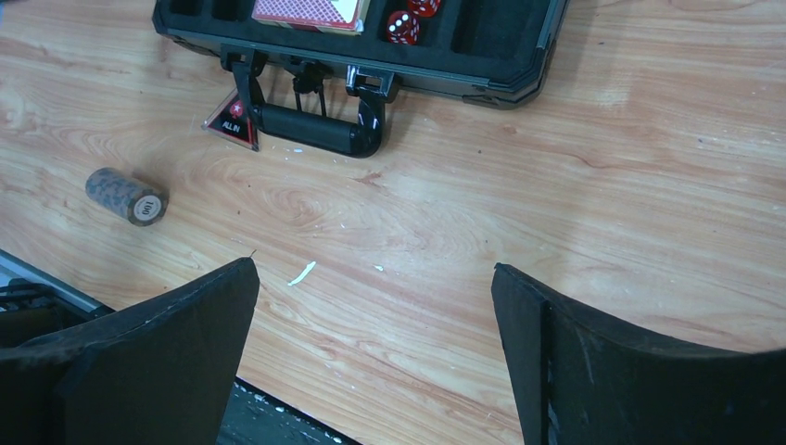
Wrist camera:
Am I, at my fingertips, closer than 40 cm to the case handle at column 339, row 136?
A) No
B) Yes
B
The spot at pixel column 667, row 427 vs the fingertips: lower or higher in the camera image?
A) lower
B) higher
A
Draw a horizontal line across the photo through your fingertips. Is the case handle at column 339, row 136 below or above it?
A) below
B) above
B
